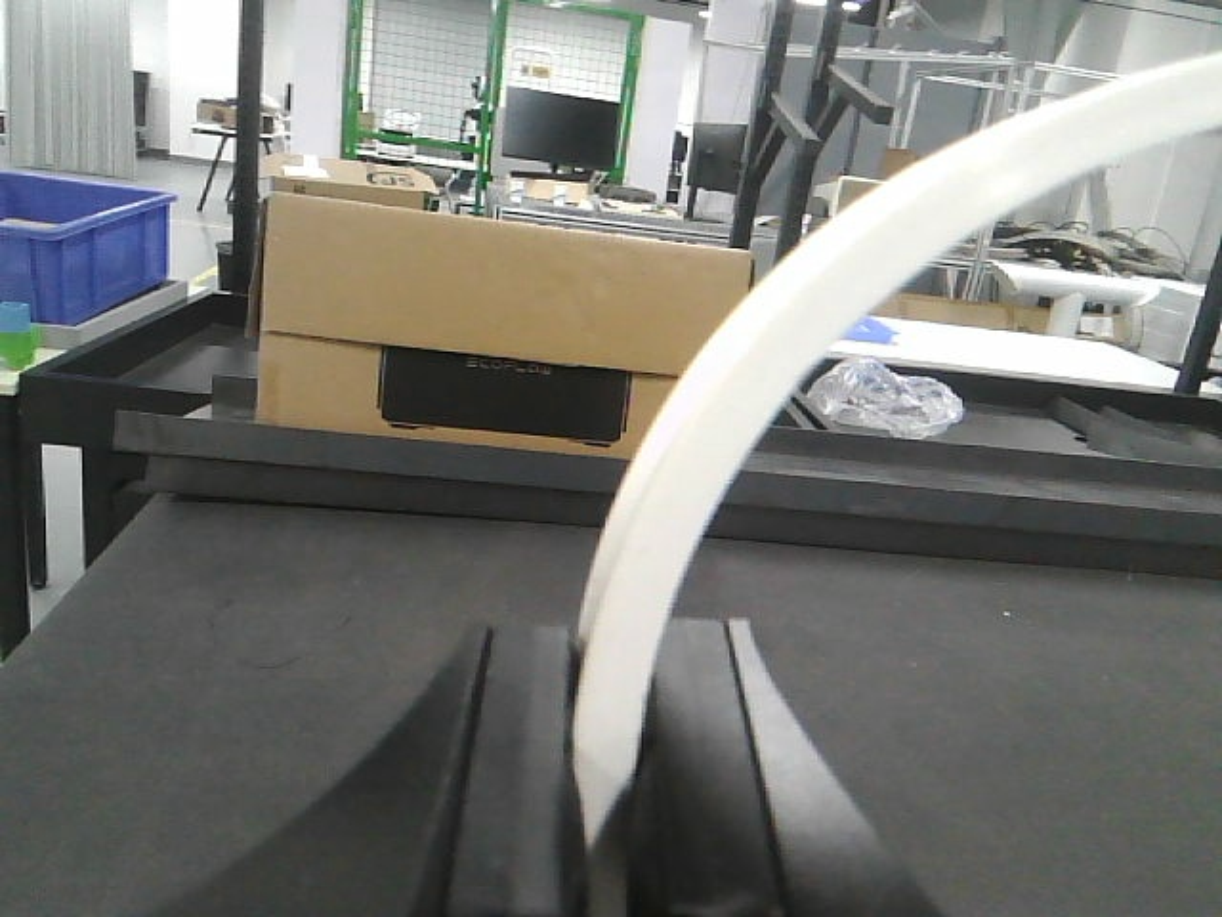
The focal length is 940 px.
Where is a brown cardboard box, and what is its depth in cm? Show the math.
Location: (480, 316)
Opposite edges: (488, 442), (512, 222)
Size in the image = √((512 - 488)² + (442 - 222)²) = 221 px
Real size ≈ 22.2 cm
Depth = focal length × real size / size in the image = 940 × 22.2 / 221 = 94.4 cm
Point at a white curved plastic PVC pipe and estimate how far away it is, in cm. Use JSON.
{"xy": [736, 373], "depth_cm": 9.3}
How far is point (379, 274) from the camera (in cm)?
88.5
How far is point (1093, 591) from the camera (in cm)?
95.2
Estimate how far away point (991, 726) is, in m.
0.701
